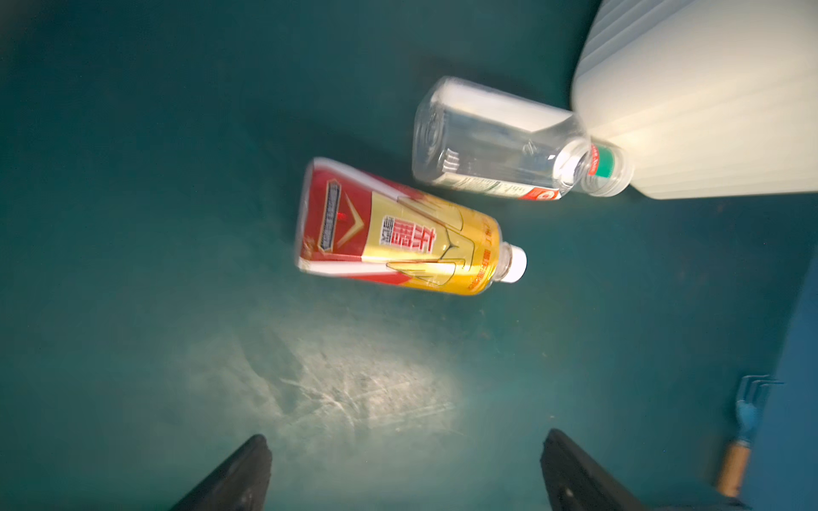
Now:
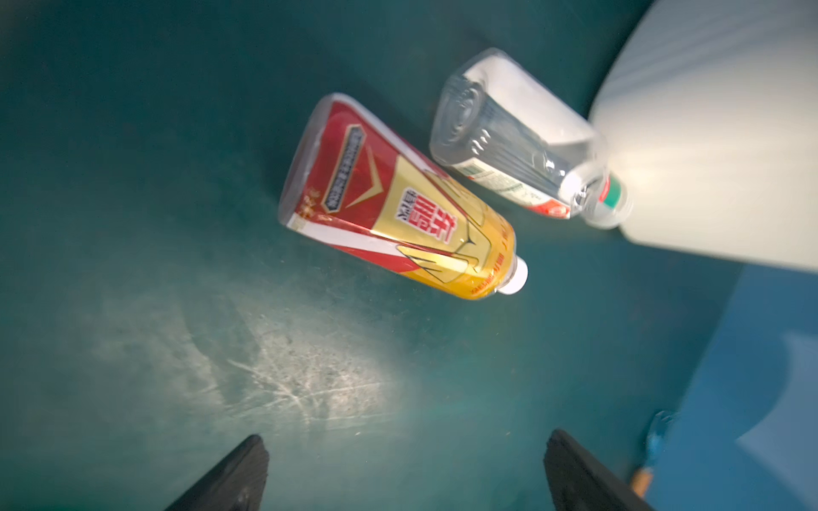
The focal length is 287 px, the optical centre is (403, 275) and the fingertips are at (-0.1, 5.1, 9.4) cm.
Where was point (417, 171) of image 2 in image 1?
[391, 200]
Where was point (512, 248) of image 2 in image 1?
[498, 242]
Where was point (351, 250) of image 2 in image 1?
[352, 275]
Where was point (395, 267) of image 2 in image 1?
[392, 281]
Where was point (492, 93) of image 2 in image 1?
[450, 114]
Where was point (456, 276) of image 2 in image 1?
[448, 278]
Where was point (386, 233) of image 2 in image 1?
[375, 256]
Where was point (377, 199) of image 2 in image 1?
[361, 232]
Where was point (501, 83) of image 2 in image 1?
[456, 104]
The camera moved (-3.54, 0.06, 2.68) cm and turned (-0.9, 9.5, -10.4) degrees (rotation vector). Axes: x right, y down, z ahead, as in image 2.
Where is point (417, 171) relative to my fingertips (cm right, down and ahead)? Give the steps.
In image 1: (391, 200)
Lens distortion: small
Without the rotation = (391, 200) rotated by (0.9, -9.5, 10.4) degrees = (357, 189)
Disparity in x = 357 - 417 = -60 px
Pixels from centre = 357 - 403 = -46 px
Depth = (focal length * move right - pixels from centre * move ahead) / disparity = (287 * (-3.54) - (-46) * 2.68) / (-60) = (-1015.98 - (-123.28)) / (-60) = -892.7 / (-60) = 14.9 cm
Right of the camera ~ 0.7 cm
Down from the camera ~ -5.0 cm
From the fingertips = (right, down, depth) - fingertips = (0.7, -5.0, 14.9) - (-0.1, 5.1, 9.4) = (0.8, -10.1, 5.5) cm
Between the fingers? no
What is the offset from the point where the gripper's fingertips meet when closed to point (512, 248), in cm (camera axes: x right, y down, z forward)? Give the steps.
In image 1: (498, 242)
Lens distortion: small
Without the rotation = (498, 242) rotated by (0.9, -9.5, 10.4) degrees = (452, 252)
Disparity in x = 452 - 512 = -60 px
Pixels from centre = 452 - 403 = 49 px
Depth = (focal length * move right - pixels from centre * move ahead) / disparity = (287 * (-3.54) - 49 * 2.68) / (-60) = (-1015.98 - 131.32) / (-60) = -1147.3 / (-60) = 19.1 cm
Right of the camera = (x - centre x) * depth / focal length = (512 - 403) * 19.1 / 287 = 7.3 cm
Down from the camera = (y - centre y) * depth / focal length = (248 - 275) * 19.1 / 287 = -1.8 cm
From the fingertips = (right, down, depth) - fingertips = (7.3, -1.8, 19.1) - (-0.1, 5.1, 9.4) = (7.4, -6.9, 9.7) cm
Between the fingers? no
